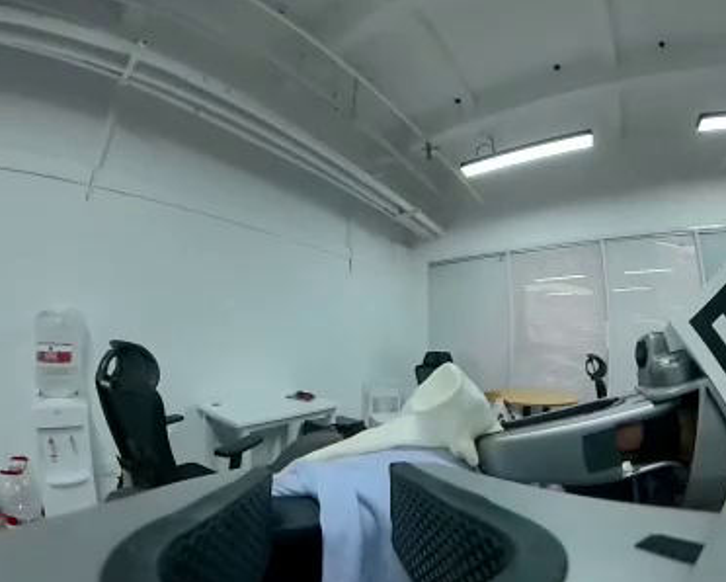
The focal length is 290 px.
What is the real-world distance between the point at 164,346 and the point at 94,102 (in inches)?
66.84

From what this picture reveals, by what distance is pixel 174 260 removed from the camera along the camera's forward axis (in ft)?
5.57

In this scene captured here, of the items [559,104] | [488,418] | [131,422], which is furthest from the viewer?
[559,104]

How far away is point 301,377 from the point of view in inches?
95.35

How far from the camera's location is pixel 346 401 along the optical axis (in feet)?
9.25

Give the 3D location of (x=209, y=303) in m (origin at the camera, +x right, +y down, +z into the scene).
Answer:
(-1.056, 0.074, 1.866)

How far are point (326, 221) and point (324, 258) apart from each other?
38.8 centimetres

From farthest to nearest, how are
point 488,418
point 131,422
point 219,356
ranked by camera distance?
point 219,356 → point 131,422 → point 488,418

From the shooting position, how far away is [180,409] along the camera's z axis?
62.62 inches

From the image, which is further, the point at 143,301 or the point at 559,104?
the point at 559,104

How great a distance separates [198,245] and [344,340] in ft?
5.39

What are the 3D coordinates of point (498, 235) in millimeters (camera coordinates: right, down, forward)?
(1658, -694, 3491)

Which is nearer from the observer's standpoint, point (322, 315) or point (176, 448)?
point (176, 448)

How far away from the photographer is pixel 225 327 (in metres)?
1.94

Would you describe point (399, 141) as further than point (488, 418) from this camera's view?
Yes

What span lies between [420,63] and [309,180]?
1512 millimetres

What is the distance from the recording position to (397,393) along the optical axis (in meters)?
3.13

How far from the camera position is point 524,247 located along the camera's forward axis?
10.649 ft

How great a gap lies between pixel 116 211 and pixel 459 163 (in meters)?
3.67

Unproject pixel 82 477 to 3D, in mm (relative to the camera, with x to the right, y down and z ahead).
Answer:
(-1335, 877, 870)

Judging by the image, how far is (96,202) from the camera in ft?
4.35

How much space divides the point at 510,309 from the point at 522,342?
1.309 feet

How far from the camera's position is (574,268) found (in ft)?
9.46
